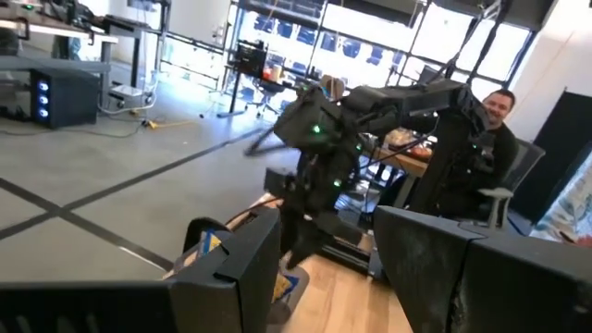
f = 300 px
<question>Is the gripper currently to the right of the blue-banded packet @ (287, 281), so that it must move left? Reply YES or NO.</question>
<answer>YES</answer>
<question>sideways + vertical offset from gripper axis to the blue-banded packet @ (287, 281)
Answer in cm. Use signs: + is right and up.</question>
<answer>(-3.1, -28.8)</answer>
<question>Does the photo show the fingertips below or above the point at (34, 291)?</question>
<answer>above</answer>
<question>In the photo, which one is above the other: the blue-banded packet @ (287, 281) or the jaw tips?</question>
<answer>the jaw tips</answer>
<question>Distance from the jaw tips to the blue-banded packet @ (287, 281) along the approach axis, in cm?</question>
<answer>30.6</answer>
